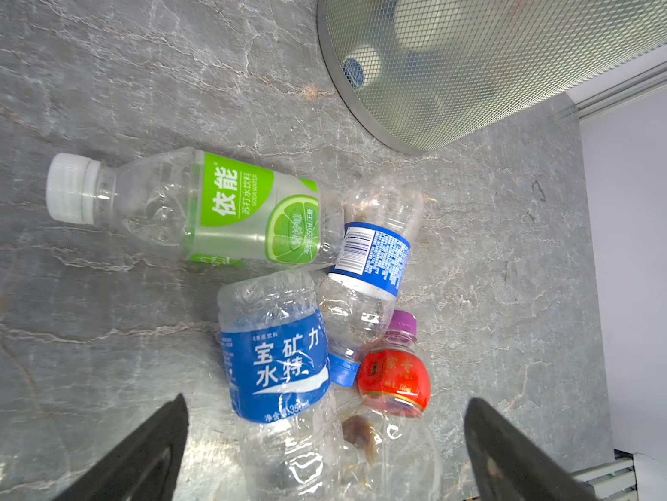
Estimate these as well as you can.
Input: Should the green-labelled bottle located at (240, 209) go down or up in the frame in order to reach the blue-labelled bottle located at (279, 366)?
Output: down
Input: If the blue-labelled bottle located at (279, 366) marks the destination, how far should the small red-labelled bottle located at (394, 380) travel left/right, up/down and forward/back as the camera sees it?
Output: left by 7.9 cm, up by 3.2 cm, back by 6.3 cm
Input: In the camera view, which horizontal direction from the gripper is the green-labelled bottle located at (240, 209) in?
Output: left
